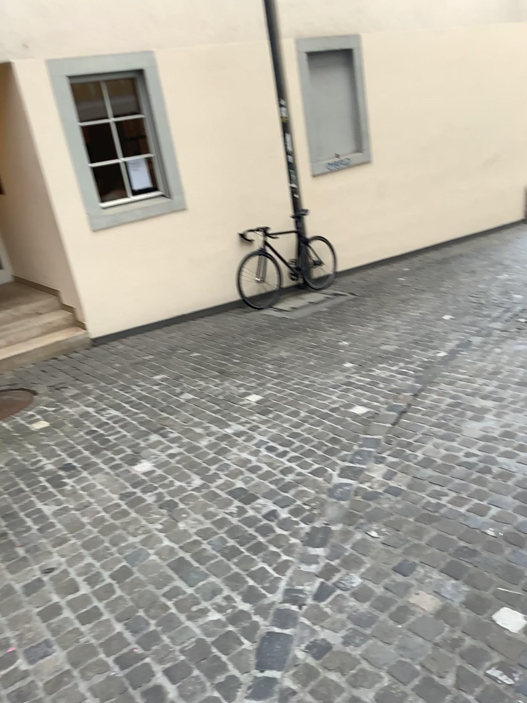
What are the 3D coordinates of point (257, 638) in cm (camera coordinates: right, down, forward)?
(-2, 100, 207)

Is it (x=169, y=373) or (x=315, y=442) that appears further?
(x=169, y=373)

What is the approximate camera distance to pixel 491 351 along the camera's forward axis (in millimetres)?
4488

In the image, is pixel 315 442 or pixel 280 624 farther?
pixel 315 442

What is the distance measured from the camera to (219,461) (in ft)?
11.0

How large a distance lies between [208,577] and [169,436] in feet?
4.71

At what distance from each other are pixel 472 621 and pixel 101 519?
177 cm

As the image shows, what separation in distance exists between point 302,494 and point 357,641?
98 centimetres

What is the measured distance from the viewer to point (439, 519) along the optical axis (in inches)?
101

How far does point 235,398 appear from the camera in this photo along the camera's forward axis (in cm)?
422

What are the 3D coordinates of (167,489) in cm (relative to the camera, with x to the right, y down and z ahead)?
(-51, 73, 312)

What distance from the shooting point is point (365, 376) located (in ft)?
14.3

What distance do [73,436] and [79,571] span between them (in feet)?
4.97

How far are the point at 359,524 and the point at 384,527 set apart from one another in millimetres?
111

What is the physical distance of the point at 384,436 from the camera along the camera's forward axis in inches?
134

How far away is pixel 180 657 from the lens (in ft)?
6.63

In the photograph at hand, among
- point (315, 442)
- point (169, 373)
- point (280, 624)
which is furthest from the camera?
point (169, 373)

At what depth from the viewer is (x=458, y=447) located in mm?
3144

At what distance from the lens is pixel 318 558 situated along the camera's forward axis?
96.1 inches

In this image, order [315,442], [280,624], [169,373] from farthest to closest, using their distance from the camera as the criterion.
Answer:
[169,373]
[315,442]
[280,624]

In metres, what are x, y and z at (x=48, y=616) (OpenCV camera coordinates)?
(-0.84, 1.03, 2.29)

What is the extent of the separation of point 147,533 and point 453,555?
136cm
